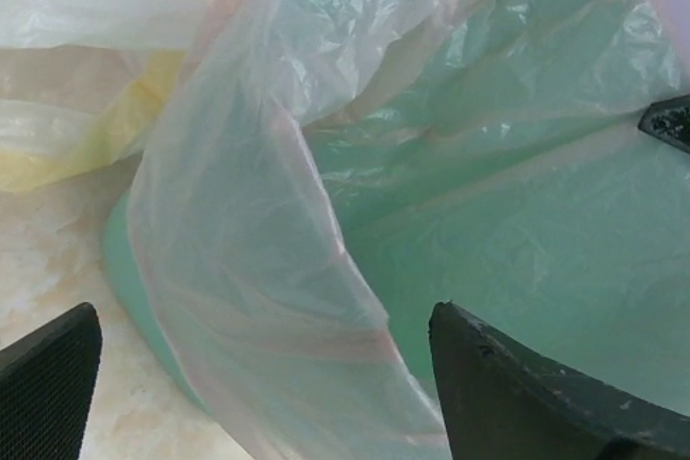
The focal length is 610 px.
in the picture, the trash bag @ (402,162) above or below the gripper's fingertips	above
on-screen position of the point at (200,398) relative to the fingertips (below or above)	below
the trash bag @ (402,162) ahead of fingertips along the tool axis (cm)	17.6
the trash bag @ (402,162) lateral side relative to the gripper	right
